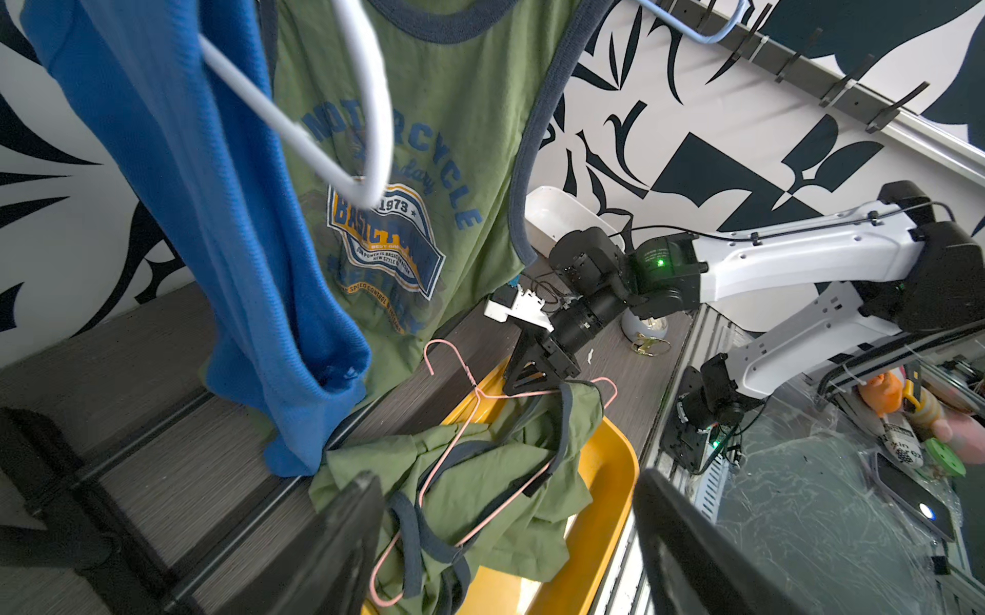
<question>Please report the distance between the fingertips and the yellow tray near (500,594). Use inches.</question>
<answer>16.9</answer>
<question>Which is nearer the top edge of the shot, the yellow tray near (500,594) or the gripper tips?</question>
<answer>the gripper tips</answer>
